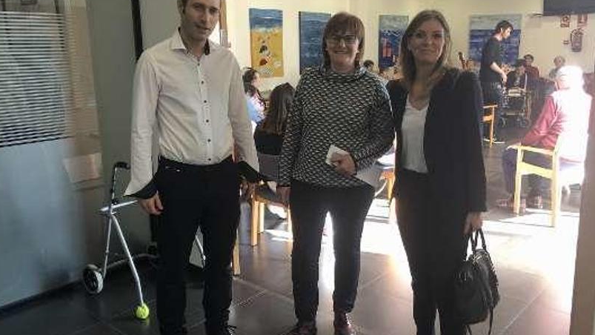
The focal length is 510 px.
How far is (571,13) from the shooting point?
9308 mm

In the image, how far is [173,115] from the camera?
1.93 metres

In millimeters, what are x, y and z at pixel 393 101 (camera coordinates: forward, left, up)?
(1914, -359, 248)

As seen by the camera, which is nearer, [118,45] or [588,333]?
[588,333]

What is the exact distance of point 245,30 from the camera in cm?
729

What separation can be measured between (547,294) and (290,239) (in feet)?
5.52

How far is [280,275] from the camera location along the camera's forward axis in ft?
10.1

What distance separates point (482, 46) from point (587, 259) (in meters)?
10.1

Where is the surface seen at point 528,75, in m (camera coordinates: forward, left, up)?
(9.21, -4.15, 1.64)

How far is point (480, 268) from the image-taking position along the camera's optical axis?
178 cm

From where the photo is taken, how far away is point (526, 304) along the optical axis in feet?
8.81

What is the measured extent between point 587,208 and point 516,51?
9.82m

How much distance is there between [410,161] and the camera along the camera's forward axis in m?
1.86

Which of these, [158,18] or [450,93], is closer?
[450,93]

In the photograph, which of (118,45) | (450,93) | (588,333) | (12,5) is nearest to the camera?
(588,333)

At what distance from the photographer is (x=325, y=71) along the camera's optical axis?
2038 millimetres

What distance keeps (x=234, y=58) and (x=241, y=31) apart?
5.38 m

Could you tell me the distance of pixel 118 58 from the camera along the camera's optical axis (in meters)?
2.94

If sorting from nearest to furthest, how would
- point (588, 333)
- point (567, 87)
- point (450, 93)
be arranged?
1. point (588, 333)
2. point (450, 93)
3. point (567, 87)

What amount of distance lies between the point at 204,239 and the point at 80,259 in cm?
123

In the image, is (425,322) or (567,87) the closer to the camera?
(425,322)

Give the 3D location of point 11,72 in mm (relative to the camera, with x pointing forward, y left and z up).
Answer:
(2487, 1394, 464)

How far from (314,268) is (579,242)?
1158 mm
